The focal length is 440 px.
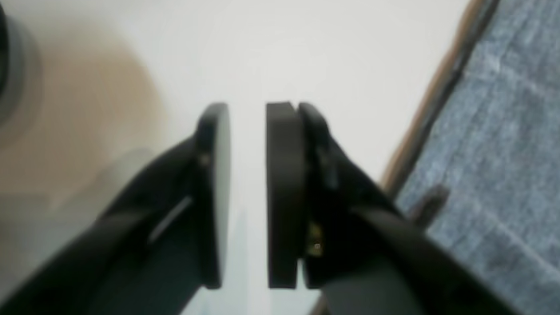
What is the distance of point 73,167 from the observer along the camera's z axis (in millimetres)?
187

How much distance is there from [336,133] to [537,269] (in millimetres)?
98

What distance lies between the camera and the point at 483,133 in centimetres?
18.9

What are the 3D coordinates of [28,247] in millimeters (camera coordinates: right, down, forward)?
(-110, 39, 183)

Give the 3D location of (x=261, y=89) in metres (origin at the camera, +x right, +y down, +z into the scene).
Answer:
(-0.008, -0.030, 0.191)

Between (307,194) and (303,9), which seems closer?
(307,194)

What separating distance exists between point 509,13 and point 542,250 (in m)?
0.102

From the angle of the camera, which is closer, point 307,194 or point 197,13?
point 307,194

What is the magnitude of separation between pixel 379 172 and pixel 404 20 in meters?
0.069

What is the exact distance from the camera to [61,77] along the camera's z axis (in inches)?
7.52

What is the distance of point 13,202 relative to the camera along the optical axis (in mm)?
185

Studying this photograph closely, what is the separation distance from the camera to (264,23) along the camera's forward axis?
0.195 metres

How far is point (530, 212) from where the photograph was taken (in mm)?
185

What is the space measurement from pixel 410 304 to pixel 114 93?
16.5cm

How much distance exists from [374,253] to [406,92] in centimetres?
12.9

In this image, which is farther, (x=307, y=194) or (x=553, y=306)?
(x=553, y=306)

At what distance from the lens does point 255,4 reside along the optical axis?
196mm

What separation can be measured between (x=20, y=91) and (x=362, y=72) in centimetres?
15.3

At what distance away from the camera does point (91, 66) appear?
0.630 feet

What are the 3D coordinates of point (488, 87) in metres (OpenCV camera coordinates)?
(0.089, -0.030, 0.191)

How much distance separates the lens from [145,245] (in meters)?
0.073
